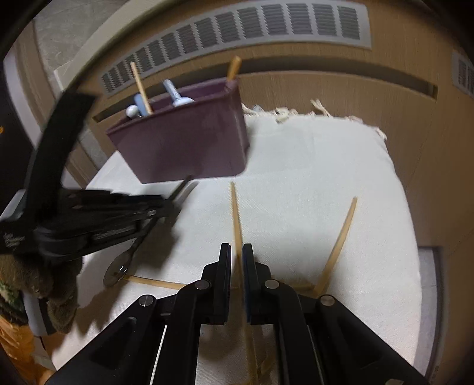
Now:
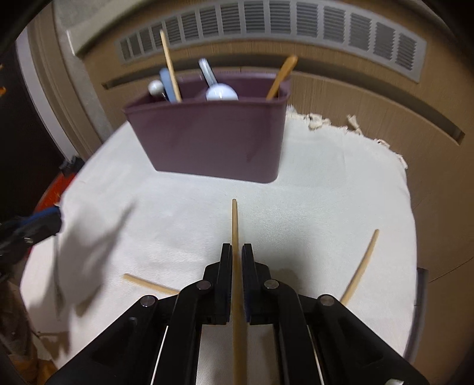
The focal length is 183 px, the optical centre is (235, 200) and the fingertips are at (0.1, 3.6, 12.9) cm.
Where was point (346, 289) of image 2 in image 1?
[327, 261]
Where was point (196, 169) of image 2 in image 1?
[174, 176]
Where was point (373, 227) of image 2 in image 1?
[351, 195]
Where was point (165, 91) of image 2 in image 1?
[139, 112]
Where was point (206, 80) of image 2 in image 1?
[171, 95]
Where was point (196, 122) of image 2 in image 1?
[163, 130]
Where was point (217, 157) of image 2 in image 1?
[187, 159]
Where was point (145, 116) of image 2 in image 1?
[123, 133]
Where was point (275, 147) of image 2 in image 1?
[235, 139]
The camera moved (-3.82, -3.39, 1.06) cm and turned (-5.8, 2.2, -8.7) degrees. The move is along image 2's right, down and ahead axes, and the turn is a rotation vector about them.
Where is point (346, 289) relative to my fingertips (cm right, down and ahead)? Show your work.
Same point in image 1: (327, 261)
Lens distortion: too large to triangulate
Depth by eye ≈ 13.5 cm
Right of the camera ≈ 10.5 cm
Down from the camera ≈ 8.4 cm
Offset = (right, down, depth) − fingertips = (10.5, 8.4, 13.5) − (0.1, 3.6, 12.9) = (10.4, 4.8, 0.6) cm
Would closing now pinch that exact spot? no
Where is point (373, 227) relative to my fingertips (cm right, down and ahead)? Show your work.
Same point in image 1: (351, 195)
Lens distortion: too large to triangulate
Depth by eye ≈ 16.6 cm
Right of the camera ≈ 16.0 cm
Down from the camera ≈ 3.1 cm
Offset = (right, down, depth) − fingertips = (16.0, 3.1, 16.6) − (0.1, 3.6, 12.9) = (15.9, -0.5, 3.7) cm
Would closing now pinch that exact spot? no
